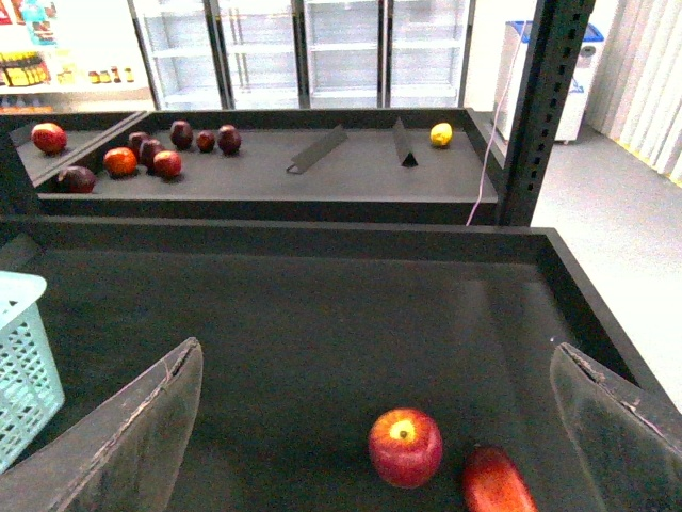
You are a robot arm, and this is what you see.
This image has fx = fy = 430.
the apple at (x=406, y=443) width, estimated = 8 centimeters
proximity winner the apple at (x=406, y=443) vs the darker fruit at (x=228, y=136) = the apple
